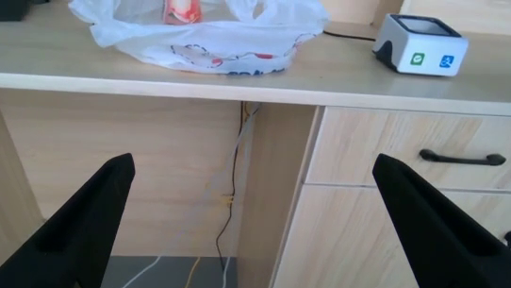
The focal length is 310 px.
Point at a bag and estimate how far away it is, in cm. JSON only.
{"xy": [245, 41], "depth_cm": 40.0}
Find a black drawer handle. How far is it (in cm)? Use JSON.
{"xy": [494, 160], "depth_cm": 45.9}
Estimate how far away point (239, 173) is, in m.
1.017
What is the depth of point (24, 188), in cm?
101.3
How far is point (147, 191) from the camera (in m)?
1.083
